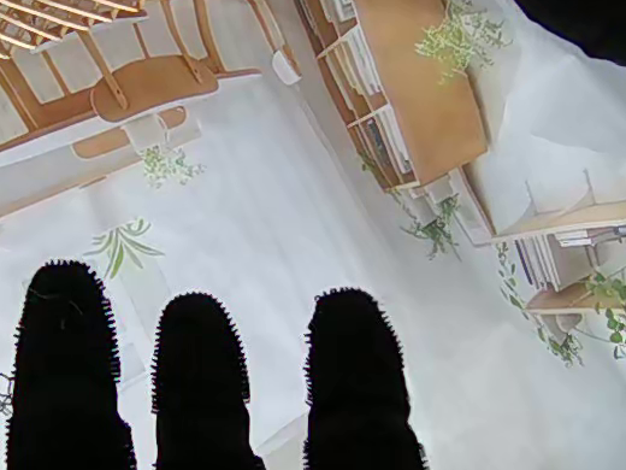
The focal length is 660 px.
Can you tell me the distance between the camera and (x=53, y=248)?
2.184 ft

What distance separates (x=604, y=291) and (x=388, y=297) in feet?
1.855

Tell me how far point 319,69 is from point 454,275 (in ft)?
1.239

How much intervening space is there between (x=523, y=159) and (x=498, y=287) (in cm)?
23.4

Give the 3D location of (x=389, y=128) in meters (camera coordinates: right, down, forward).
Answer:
(0.114, -0.165, 1.074)

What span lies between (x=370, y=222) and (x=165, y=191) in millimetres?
324

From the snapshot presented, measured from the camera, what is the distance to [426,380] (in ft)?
3.127

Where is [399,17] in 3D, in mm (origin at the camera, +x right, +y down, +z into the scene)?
(131, -345, 1102)

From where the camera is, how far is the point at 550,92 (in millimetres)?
1221

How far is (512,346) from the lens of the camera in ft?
3.653

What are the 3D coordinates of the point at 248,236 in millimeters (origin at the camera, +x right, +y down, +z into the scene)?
(-81, 3, 799)

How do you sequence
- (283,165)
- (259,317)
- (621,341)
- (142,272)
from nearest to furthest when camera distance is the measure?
1. (142,272)
2. (259,317)
3. (283,165)
4. (621,341)

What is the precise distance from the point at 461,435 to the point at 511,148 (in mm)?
508

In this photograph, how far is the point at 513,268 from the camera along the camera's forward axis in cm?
119.1

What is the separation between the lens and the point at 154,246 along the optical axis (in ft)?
2.382

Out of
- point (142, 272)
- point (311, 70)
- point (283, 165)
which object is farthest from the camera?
point (311, 70)

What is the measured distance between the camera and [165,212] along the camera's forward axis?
0.741 metres

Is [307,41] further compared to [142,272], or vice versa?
[307,41]

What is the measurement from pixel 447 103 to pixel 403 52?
0.115m

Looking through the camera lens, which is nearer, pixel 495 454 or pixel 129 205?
pixel 129 205

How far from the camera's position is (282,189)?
0.849 metres

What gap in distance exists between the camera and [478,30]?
117.9 centimetres

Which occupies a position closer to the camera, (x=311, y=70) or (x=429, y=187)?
(x=311, y=70)
